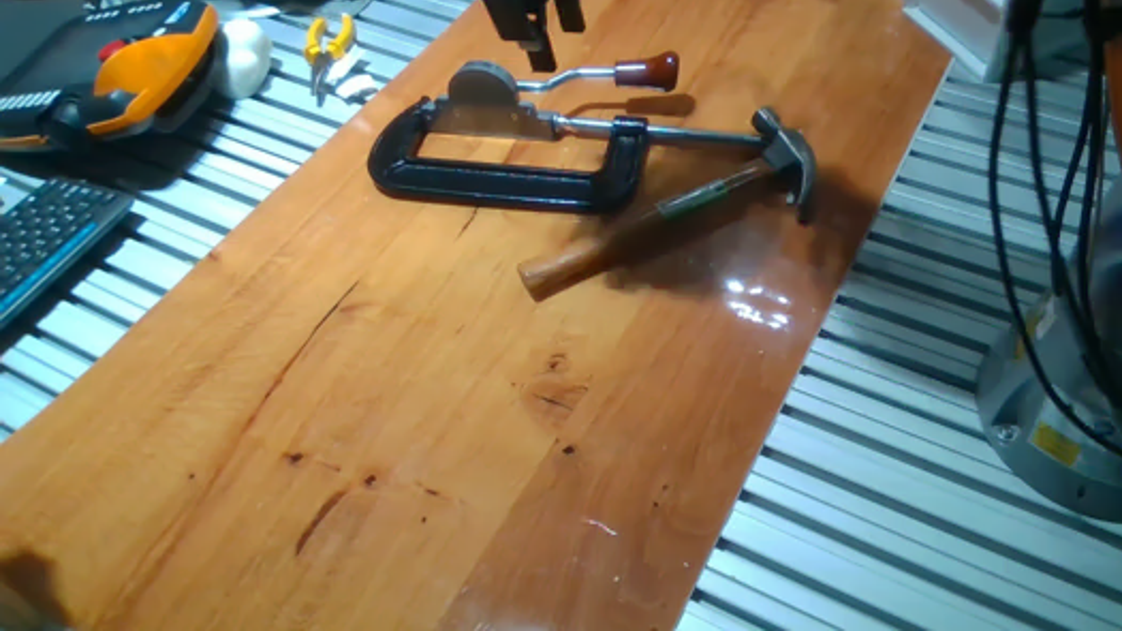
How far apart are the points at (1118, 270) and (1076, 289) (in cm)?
3.2
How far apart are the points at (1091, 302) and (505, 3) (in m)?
0.48
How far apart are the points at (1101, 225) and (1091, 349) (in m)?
0.09
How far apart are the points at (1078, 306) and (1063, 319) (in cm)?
1.7
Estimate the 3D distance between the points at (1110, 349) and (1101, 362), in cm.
1.4
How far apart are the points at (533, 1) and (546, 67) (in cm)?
5.8
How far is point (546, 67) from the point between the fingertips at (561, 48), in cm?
4.2
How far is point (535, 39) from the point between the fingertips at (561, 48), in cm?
5.4
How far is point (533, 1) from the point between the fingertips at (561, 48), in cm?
7.3
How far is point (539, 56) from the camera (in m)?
0.80
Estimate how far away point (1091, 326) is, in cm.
67.9
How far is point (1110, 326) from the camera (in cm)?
66.8
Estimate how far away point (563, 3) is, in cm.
84.7
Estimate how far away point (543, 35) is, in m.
0.80
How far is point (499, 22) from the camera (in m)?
0.77
